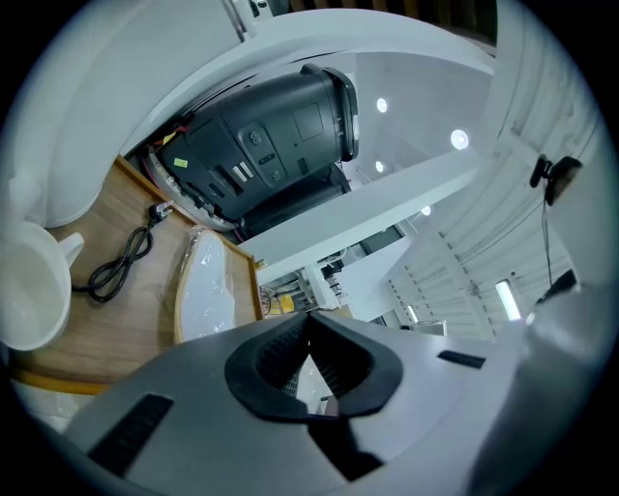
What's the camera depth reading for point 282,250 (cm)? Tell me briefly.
Somewhere near 77.4 centimeters.

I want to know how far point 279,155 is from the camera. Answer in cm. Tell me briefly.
63.0 centimeters.

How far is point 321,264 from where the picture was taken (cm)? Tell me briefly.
134.9 centimeters from the camera.

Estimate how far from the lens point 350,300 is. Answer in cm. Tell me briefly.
422.0 centimeters, roughly.

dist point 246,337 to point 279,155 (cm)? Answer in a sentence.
It comes to 74.5 centimeters.

